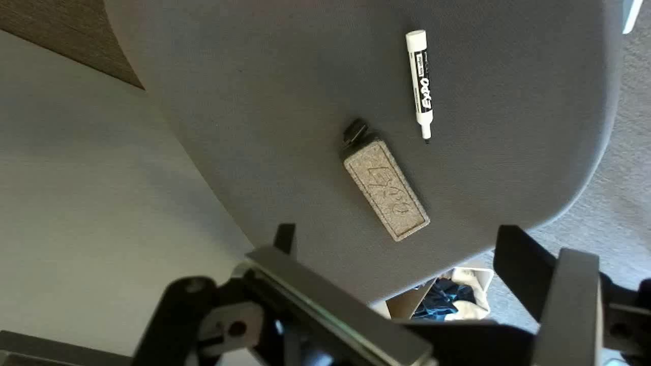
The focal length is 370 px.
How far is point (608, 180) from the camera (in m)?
1.25
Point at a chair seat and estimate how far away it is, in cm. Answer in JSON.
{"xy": [285, 76], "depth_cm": 37.6}
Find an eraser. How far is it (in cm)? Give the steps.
Pixel: (388, 190)
Opposite edges: (348, 127), (411, 234)
Apparent size = √((411 - 348)² + (234 - 127)²) = 124 px
Actual size ≈ 14.7 cm
Depth = focal length · actual size / apparent size = 370 · 14.7 / 124 = 43.9 cm
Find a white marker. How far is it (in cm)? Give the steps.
Pixel: (420, 84)
Opposite edges: (415, 30), (424, 140)
Apparent size = √((424 - 415)² + (140 - 30)²) = 110 px
Actual size ≈ 11.4 cm
Depth = focal length · actual size / apparent size = 370 · 11.4 / 110 = 38.3 cm
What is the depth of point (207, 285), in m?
0.10
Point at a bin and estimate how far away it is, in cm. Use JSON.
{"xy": [486, 278], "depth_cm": 118.4}
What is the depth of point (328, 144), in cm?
41.5
